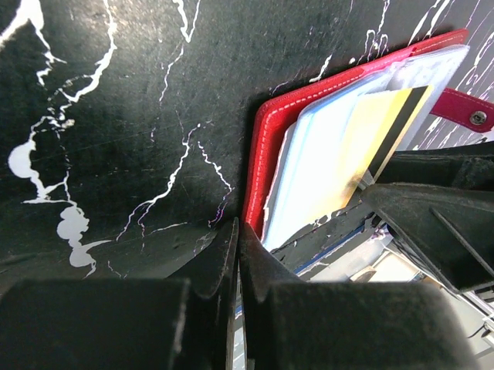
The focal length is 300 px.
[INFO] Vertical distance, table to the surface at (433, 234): 6 cm
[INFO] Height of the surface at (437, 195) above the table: 5 cm
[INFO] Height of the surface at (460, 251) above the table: 8 cm
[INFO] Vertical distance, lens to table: 7 cm
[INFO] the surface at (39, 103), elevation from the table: 0 cm
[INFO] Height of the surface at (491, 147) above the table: 5 cm
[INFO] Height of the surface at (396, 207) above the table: 4 cm
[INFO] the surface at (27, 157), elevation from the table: 0 cm
